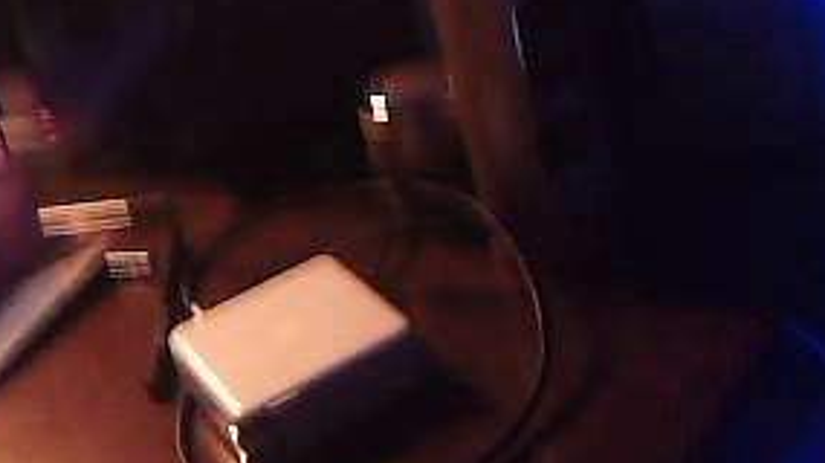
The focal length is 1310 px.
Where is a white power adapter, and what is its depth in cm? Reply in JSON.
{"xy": [305, 351], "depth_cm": 50.2}
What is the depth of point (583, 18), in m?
0.519
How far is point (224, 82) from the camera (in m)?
0.782
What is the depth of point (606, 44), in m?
0.528
